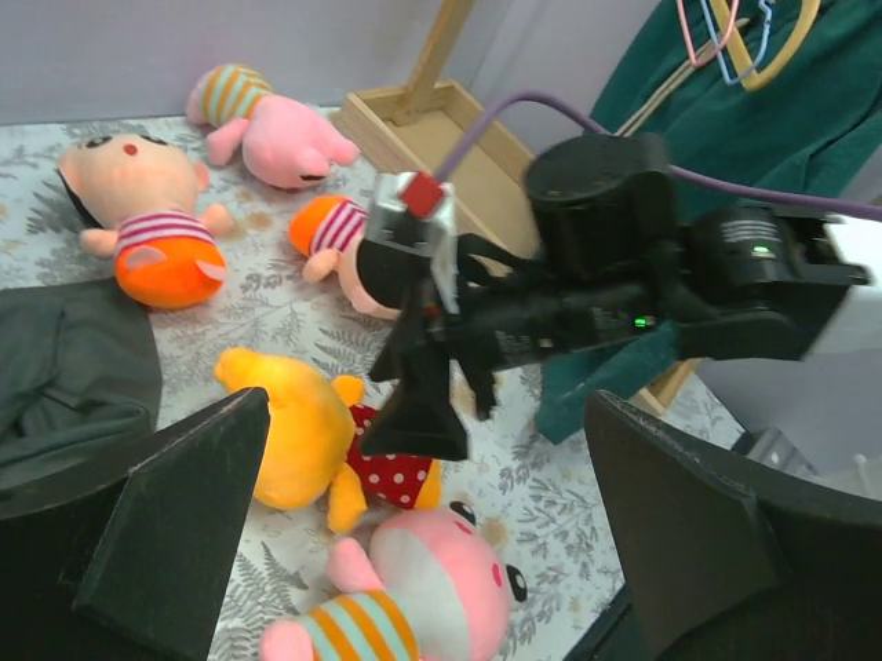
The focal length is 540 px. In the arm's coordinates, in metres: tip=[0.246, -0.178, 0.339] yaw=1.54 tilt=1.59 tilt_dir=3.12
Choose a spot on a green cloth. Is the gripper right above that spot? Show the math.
Green cloth: pixel (801, 134)
Spot straight below the gripper: (238, 634)
Offset right in the image ~ 0.292 m
Offset up in the image ~ 0.303 m
Image right, in the arm's axes = (cos(yaw), sin(yaw)) = (cos(1.54), sin(1.54)) = (0.031, 1.000)
Image up, in the arm's axes = (-sin(yaw), cos(yaw)) = (-1.000, 0.031)
Move = offset right * image right + offset up * image up = 0.292 * (0.031, 1.000) + 0.303 * (-1.000, 0.031) = (-0.294, 0.301) m
Goal = tip + move = (0.246, -0.178) + (-0.294, 0.301) = (-0.048, 0.123) m
Length of the move = sqrt((-0.294)**2 + 0.301**2) = 0.421 m
Lined up (within 0.02 m)? 0.421 >= 0.02, so no
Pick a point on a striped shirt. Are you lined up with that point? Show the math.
Striped shirt: pixel (363, 625)
Spot straight below the gripper: (238, 634)
Offset right in the image ~ 0.069 m
Offset up in the image ~ 0.000 m
Image right, in the arm's axes = (cos(yaw), sin(yaw)) = (cos(1.54), sin(1.54)) = (0.031, 1.000)
Image up, in the arm's axes = (-sin(yaw), cos(yaw)) = (-1.000, 0.031)
Move = offset right * image right + offset up * image up = 0.069 * (0.031, 1.000) + 0.000 * (-1.000, 0.031) = (0.002, 0.069) m
Goal = tip + move = (0.246, -0.178) + (0.002, 0.069) = (0.248, -0.109) m
Length of the move = sqrt(0.002**2 + 0.069**2) = 0.069 m
Lined up (within 0.02 m)? 0.069 >= 0.02, so no
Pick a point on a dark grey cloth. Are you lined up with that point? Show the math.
Dark grey cloth: pixel (80, 384)
Spot straight below the gripper: (238, 634)
Offset right in the image ~ -0.159 m
Offset up in the image ~ 0.156 m
Image right, in the arm's axes = (cos(yaw), sin(yaw)) = (cos(1.54), sin(1.54)) = (0.031, 1.000)
Image up, in the arm's axes = (-sin(yaw), cos(yaw)) = (-1.000, 0.031)
Move = offset right * image right + offset up * image up = -0.159 * (0.031, 1.000) + 0.156 * (-1.000, 0.031) = (-0.161, -0.154) m
Goal = tip + move = (0.246, -0.178) + (-0.161, -0.154) = (0.085, -0.332) m
Length of the move = sqrt((-0.161)**2 + (-0.154)**2) = 0.223 m
Lined up (within 0.02 m)? 0.223 >= 0.02, so no
